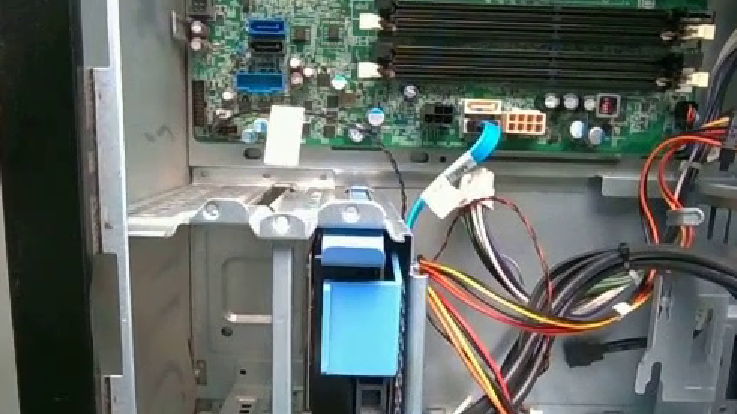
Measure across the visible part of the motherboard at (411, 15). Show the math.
Actual size ≈ 23.9 cm
Opposite edges: (186, 15), (707, 15)
Apparent size = 707 − 186 = 521 px
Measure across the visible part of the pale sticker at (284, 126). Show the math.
Actual size ≈ 2.4 cm
Opposite edges: (280, 165), (287, 105)
Apparent size = √((287 − 280)² + (165 − 105)²) = 60 px
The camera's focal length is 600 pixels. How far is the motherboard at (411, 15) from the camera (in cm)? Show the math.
Depth = focal length × actual size / apparent size = 600 × 23.9 / 521 = 27.5 cm
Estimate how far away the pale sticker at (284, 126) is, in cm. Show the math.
Depth = focal length × actual size / apparent size = 600 × 2.4 / 60 = 24.0 cm
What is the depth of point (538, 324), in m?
0.25
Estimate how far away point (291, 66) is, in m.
0.28
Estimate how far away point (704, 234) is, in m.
0.28
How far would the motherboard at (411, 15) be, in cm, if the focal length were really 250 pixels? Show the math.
Depth = focal length × actual size / apparent size = 250 × 23.9 / 521 = 11.5 cm
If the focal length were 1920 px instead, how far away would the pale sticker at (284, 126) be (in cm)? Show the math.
Depth = focal length × actual size / apparent size = 1920 × 2.4 / 60 = 76.8 cm
